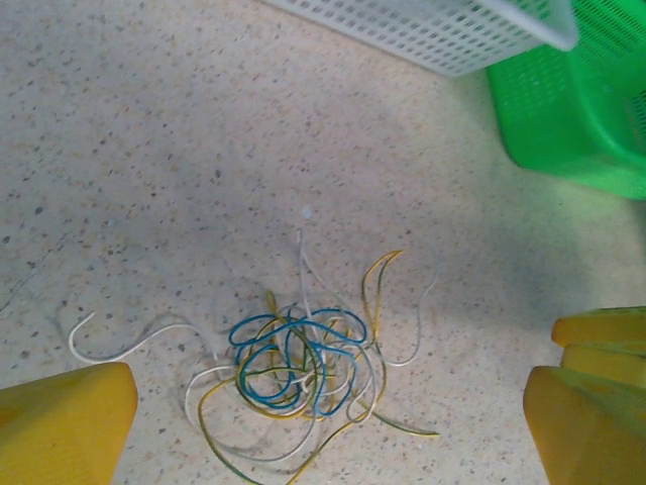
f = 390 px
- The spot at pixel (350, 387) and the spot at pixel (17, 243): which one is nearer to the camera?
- The spot at pixel (17, 243).
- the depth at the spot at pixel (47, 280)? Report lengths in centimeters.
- About 18.4 cm.
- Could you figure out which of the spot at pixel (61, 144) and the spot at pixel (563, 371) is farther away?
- The spot at pixel (61, 144).
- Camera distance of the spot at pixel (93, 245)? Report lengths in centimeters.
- About 19.7 cm.
